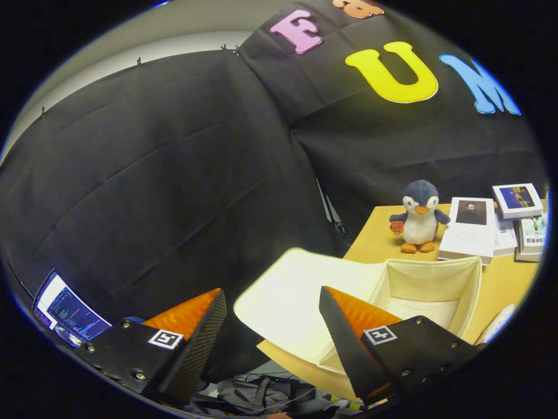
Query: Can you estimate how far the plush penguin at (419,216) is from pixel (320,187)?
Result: about 0.71 m
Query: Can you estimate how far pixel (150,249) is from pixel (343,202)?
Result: about 0.97 m
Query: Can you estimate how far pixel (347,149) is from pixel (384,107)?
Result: about 0.31 m
